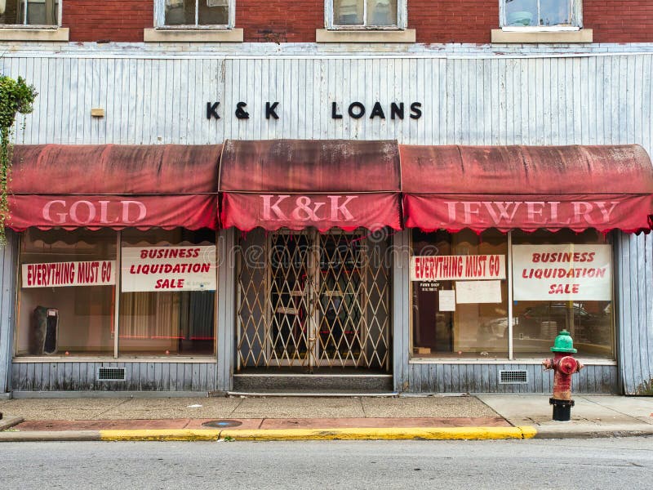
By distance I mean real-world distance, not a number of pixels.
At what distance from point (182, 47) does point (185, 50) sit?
0.22ft

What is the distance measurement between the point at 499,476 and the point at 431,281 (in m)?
4.82

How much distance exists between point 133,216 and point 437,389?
17.9 ft

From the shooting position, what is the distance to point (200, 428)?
26.9 ft

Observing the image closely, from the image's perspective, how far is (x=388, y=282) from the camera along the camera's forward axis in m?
11.1

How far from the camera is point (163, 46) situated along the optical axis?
10.8 meters

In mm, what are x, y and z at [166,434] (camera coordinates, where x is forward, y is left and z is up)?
(7945, 1954, -2302)

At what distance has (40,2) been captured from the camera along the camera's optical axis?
1109 cm

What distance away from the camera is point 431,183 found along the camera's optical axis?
972 centimetres

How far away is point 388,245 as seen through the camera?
1127 cm

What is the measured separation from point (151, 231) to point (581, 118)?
24.0ft

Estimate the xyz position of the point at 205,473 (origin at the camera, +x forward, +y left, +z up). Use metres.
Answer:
(6.35, 1.18, -2.22)

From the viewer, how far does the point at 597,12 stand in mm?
10820

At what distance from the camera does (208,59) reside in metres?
10.8

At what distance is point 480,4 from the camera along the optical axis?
1085cm

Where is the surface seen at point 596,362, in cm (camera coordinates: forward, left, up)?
(1051, -435, -189)

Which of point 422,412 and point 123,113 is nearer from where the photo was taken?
point 422,412

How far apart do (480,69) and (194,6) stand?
16.2 ft

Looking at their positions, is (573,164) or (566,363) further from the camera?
(573,164)

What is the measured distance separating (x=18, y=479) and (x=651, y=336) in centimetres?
916

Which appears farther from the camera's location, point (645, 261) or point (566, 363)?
point (645, 261)
